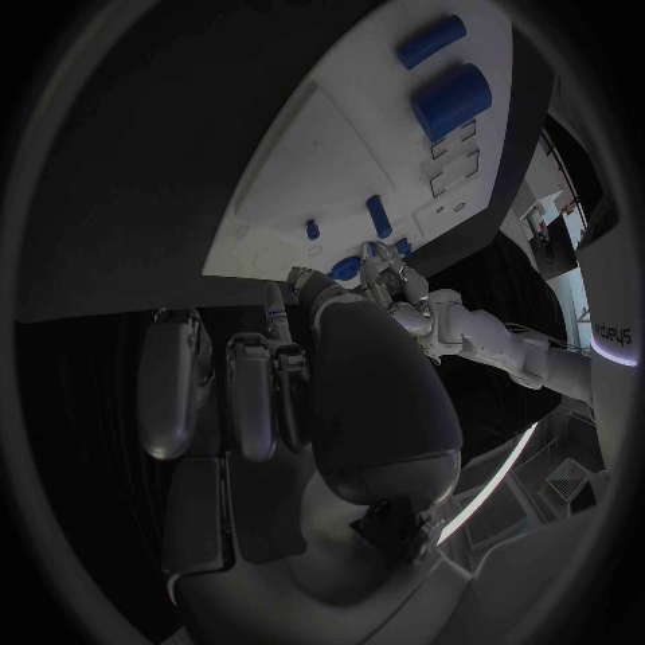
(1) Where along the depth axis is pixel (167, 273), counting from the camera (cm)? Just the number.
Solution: 17.7
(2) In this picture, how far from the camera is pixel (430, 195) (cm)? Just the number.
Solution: 20.6
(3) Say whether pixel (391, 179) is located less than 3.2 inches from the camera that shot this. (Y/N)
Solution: N
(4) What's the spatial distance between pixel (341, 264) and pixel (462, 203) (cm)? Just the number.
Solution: 23.5
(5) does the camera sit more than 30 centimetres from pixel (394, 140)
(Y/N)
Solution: N
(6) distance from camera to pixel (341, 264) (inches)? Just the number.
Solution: 12.5
